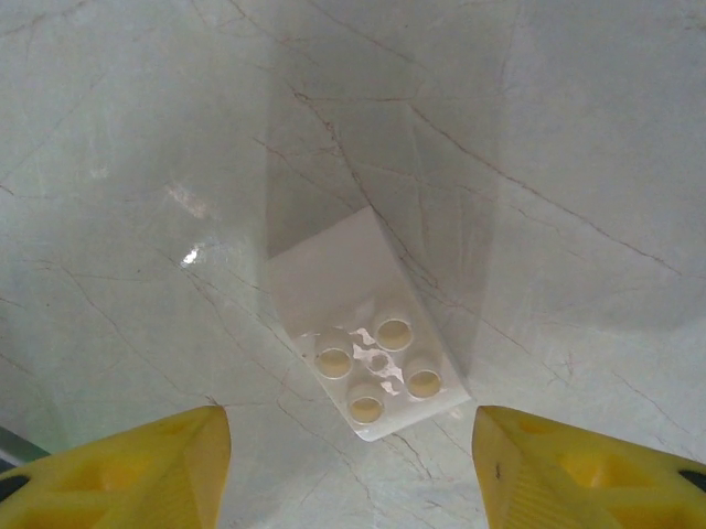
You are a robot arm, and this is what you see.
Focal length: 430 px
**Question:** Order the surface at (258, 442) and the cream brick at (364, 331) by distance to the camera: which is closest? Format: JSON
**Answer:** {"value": "cream brick at (364, 331)"}

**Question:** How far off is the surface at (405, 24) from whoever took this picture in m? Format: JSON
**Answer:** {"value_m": 0.10}

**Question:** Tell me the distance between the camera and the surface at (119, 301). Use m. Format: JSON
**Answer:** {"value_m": 0.12}

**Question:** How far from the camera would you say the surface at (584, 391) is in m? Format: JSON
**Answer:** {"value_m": 0.13}

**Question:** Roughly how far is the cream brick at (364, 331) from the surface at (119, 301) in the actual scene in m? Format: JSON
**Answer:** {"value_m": 0.07}

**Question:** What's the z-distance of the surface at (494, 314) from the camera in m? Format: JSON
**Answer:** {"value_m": 0.12}

